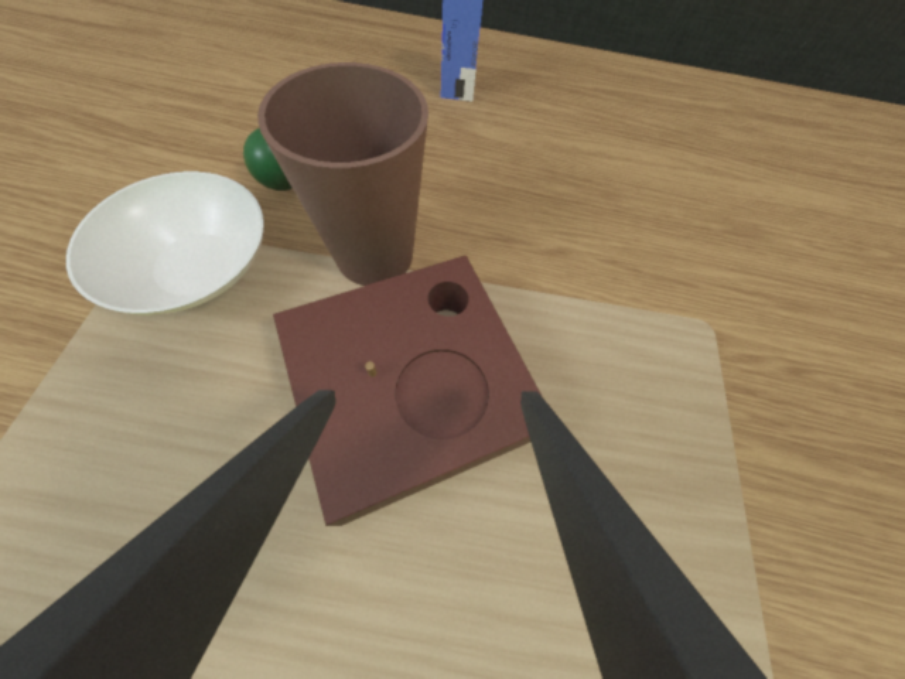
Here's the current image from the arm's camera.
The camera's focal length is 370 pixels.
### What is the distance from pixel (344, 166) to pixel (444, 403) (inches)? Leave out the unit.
5

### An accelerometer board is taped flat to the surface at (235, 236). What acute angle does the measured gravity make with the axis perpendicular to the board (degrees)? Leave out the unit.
33

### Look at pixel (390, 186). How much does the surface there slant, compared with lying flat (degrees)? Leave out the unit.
84

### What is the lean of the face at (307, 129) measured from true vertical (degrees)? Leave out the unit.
7

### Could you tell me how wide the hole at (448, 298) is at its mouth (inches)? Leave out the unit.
1

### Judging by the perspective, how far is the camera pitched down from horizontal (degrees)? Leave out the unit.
64

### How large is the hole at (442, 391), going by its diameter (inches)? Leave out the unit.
2

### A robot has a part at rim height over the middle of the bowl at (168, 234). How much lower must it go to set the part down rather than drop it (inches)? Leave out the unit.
1

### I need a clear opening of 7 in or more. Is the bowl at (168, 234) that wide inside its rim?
no

